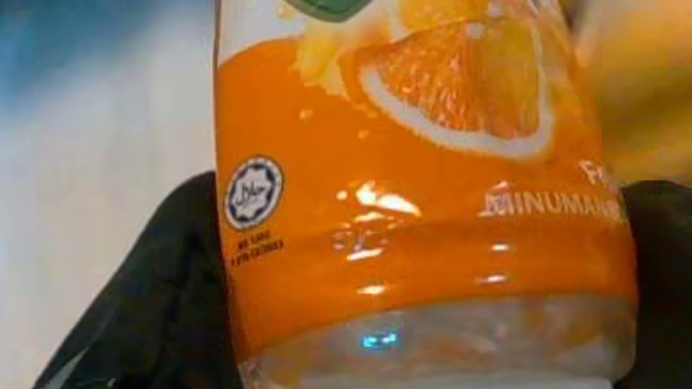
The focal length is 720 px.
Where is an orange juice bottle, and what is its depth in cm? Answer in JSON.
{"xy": [429, 250], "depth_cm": 6.9}
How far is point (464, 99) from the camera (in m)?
0.075
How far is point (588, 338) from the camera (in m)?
0.073
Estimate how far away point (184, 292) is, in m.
0.070
